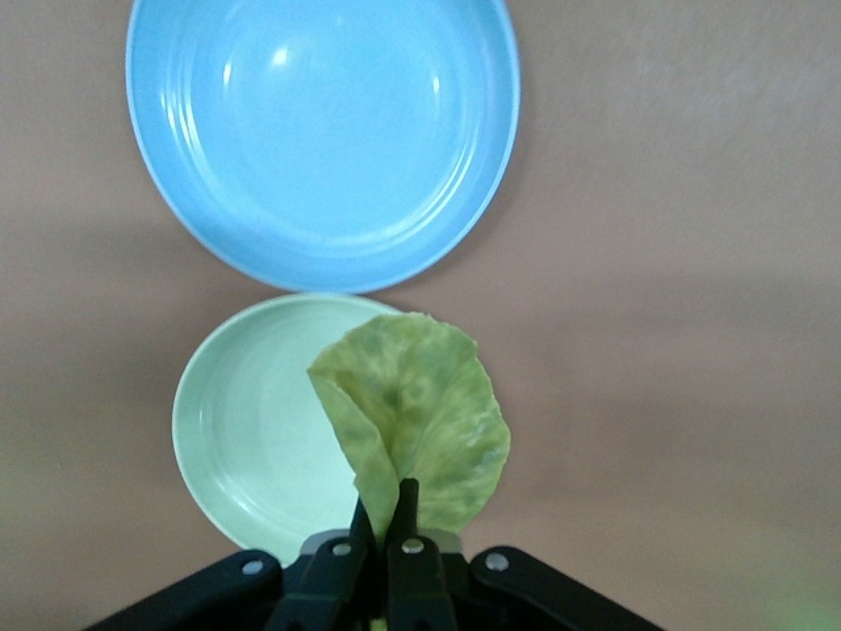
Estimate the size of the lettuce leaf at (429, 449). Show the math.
Actual span ~ 7.0 cm
Edges: (374, 317), (462, 528)
Span in the image = sqrt((462 - 374)**2 + (528 - 317)**2) = 229 px
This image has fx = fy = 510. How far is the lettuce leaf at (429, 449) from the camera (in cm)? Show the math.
Depth = focal length * actual span / span in the image = 510 * 7.0 / 229 = 15.6 cm
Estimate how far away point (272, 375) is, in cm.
32.4
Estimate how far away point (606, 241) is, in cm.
29.1
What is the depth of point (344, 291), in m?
0.284
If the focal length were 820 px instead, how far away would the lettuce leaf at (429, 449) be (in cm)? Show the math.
Depth = focal length * actual span / span in the image = 820 * 7.0 / 229 = 25.1 cm
